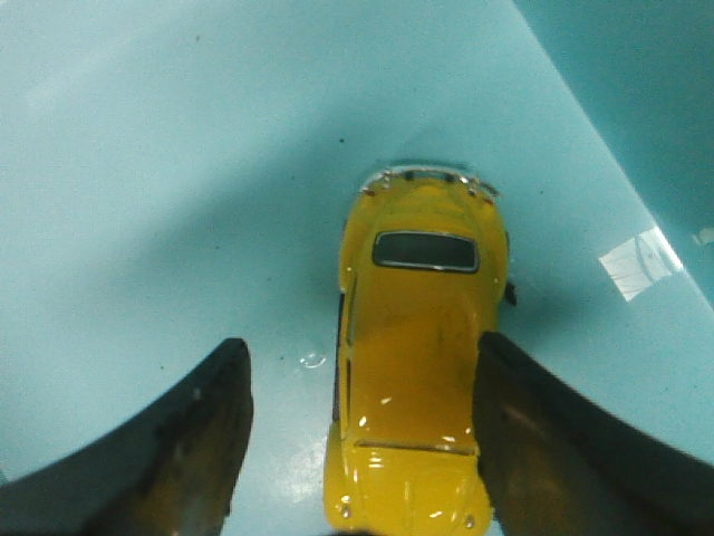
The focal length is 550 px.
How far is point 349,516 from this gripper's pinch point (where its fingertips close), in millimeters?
33

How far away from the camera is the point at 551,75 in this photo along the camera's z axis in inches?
6.06

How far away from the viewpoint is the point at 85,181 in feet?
0.548

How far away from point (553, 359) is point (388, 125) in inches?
3.25

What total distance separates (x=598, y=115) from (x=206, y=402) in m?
0.128

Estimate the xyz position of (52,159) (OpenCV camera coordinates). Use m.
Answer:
(-0.092, -0.026, 0.167)

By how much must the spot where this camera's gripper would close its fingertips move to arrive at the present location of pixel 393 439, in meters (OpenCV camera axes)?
(0.009, 0.011, 0.010)

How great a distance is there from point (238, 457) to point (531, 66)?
125 millimetres

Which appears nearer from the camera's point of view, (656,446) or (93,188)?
(656,446)

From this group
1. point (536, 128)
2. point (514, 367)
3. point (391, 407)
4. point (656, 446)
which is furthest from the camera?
point (536, 128)

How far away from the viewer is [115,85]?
0.164 m

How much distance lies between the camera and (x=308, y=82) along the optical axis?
0.160 meters

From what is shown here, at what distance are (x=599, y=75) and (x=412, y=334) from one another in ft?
0.284

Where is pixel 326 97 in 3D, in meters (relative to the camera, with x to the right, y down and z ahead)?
(-0.009, -0.043, 0.160)

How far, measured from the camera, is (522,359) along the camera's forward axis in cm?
10.4

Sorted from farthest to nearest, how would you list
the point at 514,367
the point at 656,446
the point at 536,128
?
the point at 536,128 > the point at 514,367 > the point at 656,446

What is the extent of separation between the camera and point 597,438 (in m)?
0.076

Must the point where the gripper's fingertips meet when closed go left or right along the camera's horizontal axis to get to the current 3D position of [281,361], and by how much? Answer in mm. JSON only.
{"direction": "left", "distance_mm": 23}

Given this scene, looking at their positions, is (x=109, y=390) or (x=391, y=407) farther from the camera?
(x=109, y=390)

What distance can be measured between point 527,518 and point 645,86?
0.105 meters

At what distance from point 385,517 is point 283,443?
4.9cm

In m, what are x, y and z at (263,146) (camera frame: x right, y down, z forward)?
(-0.028, -0.029, 0.162)

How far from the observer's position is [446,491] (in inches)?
4.94

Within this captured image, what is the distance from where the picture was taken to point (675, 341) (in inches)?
6.15

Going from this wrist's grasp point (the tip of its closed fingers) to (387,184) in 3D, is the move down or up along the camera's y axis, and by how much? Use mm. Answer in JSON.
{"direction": "up", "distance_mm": 50}

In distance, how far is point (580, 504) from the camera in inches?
2.69

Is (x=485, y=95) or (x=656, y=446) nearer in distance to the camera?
(x=656, y=446)
